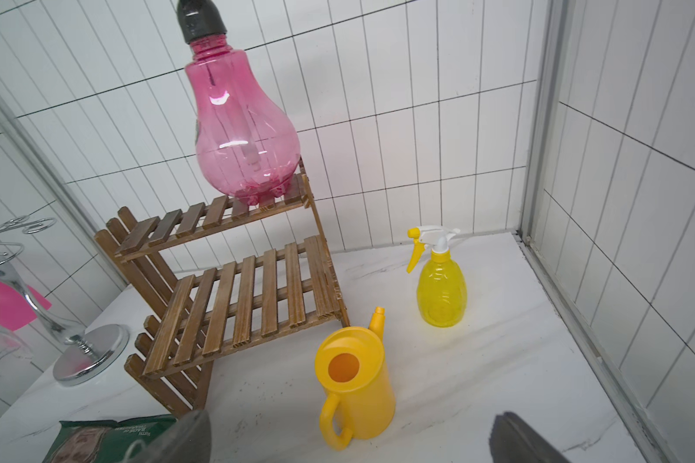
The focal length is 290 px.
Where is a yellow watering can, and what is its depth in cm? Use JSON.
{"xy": [350, 364], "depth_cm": 39.2}
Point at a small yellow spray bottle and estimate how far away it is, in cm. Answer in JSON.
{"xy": [442, 290], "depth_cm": 48.9}
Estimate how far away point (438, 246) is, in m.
0.458
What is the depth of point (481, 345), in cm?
49.3
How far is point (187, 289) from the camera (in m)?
0.532
